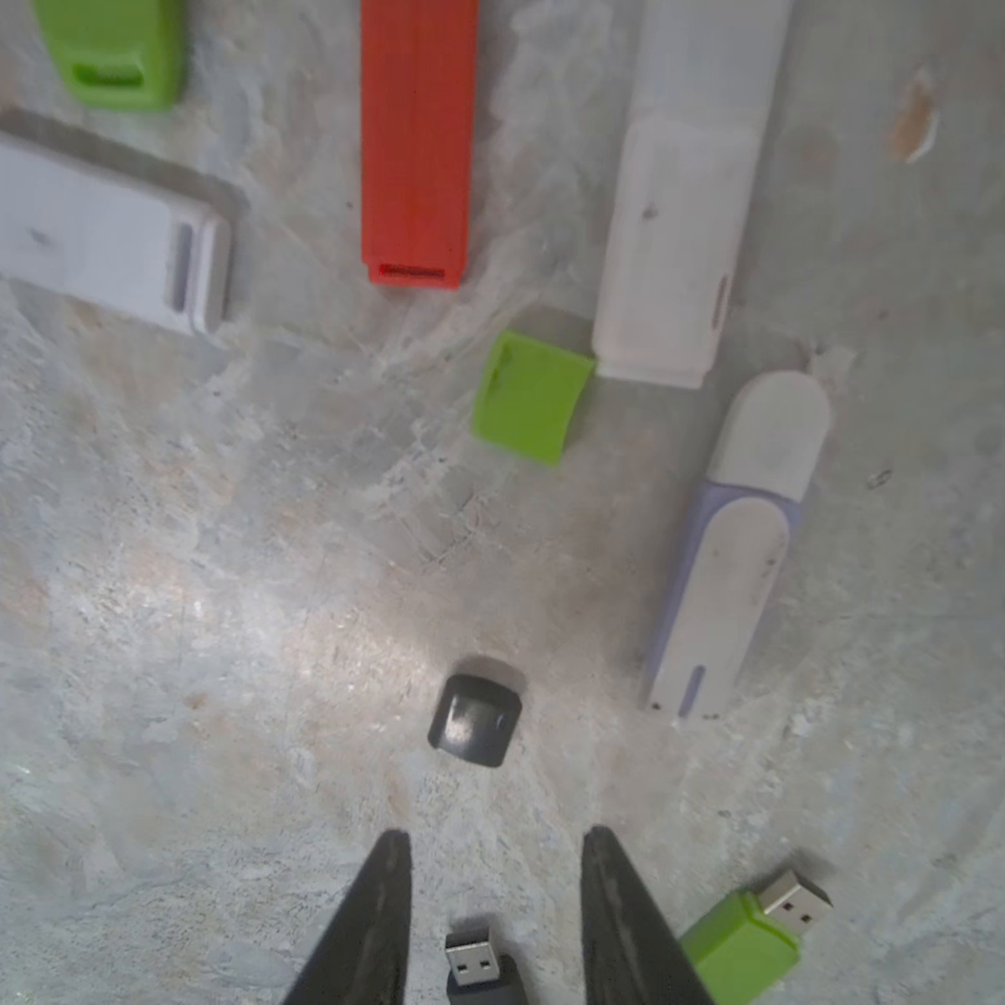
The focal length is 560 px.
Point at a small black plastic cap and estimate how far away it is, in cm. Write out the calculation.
Location: (474, 721)
Endpoints: (461, 759), (489, 679)
Size in the image = √((489 − 461)² + (759 − 679)²) = 85 px
Real size ≈ 1.8 cm
Distance = focal length × real size / size in the image = 560 × 1.8 / 85 = 11.9 cm
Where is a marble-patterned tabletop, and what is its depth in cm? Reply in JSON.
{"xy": [63, 697], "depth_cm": 13.1}
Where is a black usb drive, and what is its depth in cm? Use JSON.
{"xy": [481, 961], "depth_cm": 15.1}
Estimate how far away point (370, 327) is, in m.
0.106
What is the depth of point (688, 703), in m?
0.117
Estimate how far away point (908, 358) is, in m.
0.107
